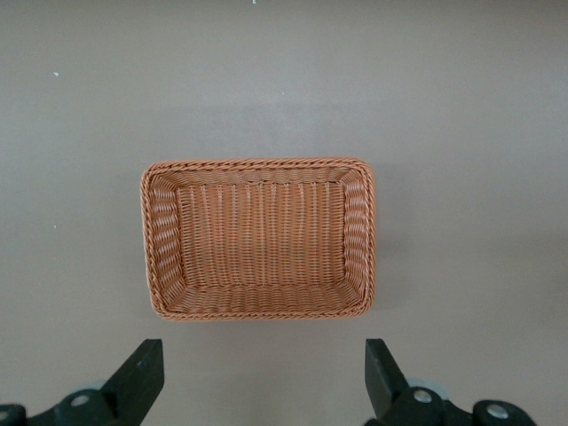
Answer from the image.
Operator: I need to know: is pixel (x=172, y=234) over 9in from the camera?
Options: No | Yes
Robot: Yes
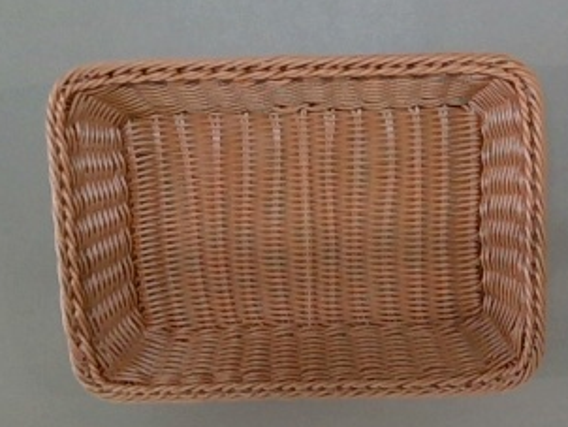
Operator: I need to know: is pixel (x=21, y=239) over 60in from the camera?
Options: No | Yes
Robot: No
